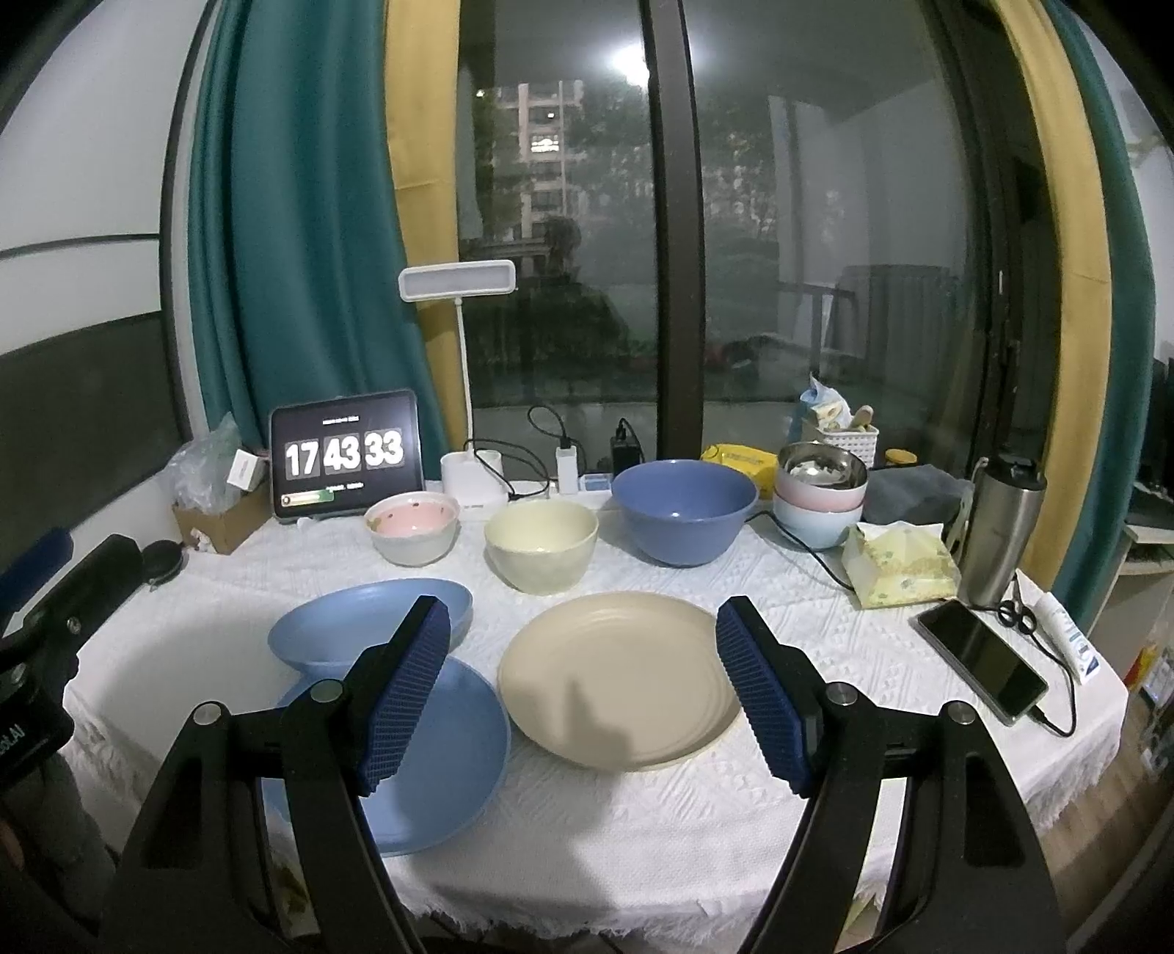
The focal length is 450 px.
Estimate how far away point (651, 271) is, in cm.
72.8
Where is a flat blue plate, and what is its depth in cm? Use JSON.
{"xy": [439, 748], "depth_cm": 27.2}
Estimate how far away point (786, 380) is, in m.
0.79
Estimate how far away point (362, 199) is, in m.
0.50
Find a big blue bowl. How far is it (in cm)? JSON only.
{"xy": [684, 505], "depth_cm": 56.2}
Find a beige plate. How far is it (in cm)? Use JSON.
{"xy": [624, 682], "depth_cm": 33.9}
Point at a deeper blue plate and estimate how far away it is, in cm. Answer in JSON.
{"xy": [352, 624], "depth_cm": 40.0}
